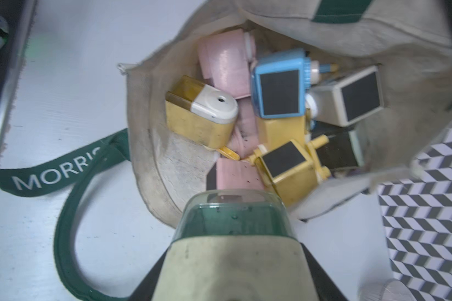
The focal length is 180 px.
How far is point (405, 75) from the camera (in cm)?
18.4
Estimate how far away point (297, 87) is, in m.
0.188
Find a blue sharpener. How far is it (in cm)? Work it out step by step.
Location: (281, 75)
Edges: (251, 84), (310, 82)
Apparent size = √((310 − 251)² + (84 − 82)²) = 59 px
Physical size ≈ 5.9 cm
Depth = focal length × physical size / apparent size = 180 × 5.9 / 59 = 18.0 cm
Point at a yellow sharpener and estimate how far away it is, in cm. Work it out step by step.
Location: (200, 108)
Edges: (165, 98), (233, 127)
Apparent size = √((233 − 165)² + (127 − 98)²) = 74 px
Physical size ≈ 8.4 cm
Depth = focal length × physical size / apparent size = 180 × 8.4 / 74 = 20.4 cm
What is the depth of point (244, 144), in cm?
25.1
